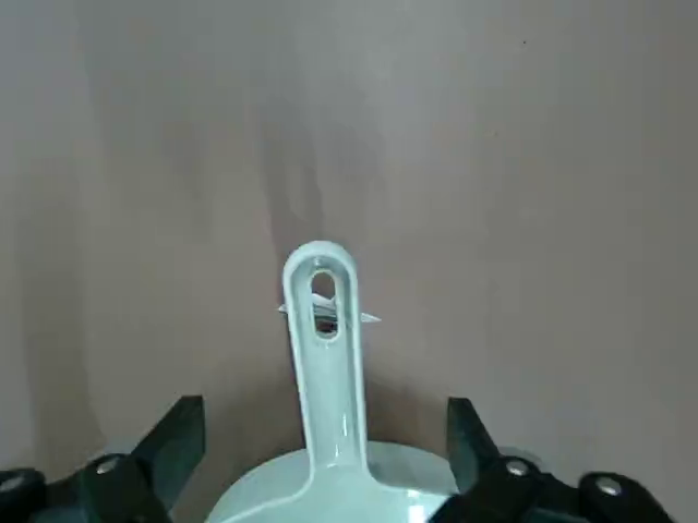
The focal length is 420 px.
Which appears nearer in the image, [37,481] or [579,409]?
[37,481]

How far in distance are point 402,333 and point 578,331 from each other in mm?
115

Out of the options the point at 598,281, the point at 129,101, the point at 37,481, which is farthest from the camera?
the point at 598,281

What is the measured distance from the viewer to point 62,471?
0.889 ft

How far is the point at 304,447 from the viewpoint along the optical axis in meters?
0.28

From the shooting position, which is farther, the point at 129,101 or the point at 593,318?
the point at 593,318

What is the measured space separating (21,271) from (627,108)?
388mm

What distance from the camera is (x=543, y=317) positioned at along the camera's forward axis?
27.2cm

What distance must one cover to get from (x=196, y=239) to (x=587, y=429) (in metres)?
0.28

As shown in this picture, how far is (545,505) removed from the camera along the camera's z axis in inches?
3.54

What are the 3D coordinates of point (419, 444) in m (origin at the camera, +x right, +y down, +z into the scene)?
(0.045, 0.116, 0.278)

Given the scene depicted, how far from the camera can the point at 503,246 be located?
267mm

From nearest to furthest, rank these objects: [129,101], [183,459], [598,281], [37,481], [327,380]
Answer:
1. [37,481]
2. [183,459]
3. [327,380]
4. [129,101]
5. [598,281]

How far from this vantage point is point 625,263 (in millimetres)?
271

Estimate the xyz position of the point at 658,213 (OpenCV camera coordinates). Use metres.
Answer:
(0.197, -0.035, 0.268)

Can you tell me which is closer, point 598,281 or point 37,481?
point 37,481

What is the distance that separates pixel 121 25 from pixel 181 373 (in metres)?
0.21

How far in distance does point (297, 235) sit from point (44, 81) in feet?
0.57

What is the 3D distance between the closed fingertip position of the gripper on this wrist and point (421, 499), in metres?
0.11

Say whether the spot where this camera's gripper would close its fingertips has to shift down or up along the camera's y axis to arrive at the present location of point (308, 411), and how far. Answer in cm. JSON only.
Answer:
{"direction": "down", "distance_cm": 2.1}

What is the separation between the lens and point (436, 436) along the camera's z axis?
277mm

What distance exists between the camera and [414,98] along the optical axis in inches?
10.07

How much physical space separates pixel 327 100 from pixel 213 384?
19.0 centimetres

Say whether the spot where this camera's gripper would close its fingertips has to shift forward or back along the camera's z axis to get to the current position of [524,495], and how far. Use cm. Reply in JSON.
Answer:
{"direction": "back", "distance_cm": 7.0}

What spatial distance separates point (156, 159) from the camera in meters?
0.25

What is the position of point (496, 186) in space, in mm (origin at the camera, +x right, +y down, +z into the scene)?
(91, -50, 263)

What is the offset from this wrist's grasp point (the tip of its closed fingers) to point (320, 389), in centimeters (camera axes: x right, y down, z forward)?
(-0.7, 1.0, 5.3)
